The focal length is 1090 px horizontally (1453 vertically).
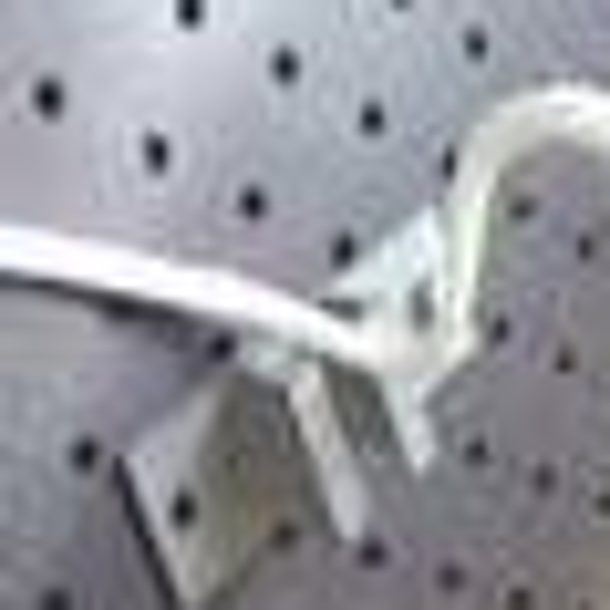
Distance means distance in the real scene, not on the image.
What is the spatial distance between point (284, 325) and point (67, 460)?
0.049 m

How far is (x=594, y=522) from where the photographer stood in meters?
0.292

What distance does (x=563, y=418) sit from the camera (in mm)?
284

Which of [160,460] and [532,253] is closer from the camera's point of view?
[160,460]

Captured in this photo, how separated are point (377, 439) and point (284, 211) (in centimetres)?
4.3

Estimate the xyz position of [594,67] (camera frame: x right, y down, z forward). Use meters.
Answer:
(0.079, -0.049, 0.287)

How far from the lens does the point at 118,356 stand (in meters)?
0.222

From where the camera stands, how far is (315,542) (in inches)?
9.72

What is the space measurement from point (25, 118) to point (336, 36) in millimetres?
74

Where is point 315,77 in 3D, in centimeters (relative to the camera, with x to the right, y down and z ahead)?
(0.2, -3.8, 24.3)

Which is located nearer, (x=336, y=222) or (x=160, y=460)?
(x=160, y=460)

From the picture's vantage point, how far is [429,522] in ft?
0.863

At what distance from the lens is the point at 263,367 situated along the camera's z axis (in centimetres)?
21.9

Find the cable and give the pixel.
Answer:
(522, 139)

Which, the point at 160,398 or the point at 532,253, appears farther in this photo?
the point at 532,253

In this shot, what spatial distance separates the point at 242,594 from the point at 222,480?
2.2cm

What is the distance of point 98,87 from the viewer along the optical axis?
0.217m

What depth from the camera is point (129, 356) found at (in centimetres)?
22.3
